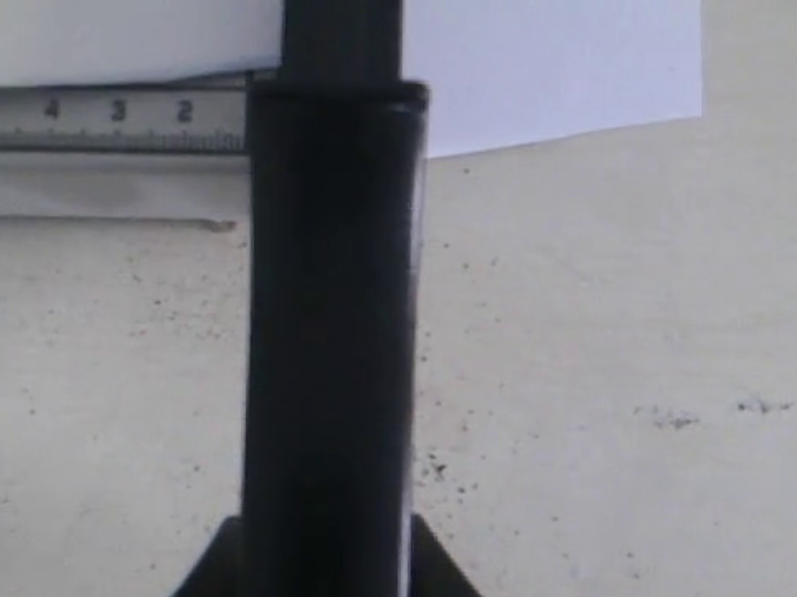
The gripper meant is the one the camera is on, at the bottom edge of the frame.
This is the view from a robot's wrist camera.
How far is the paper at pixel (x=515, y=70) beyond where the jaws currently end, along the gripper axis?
~6.0 centimeters

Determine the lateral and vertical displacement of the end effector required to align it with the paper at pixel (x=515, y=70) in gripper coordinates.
3.7 centimeters right / 7.0 centimeters up

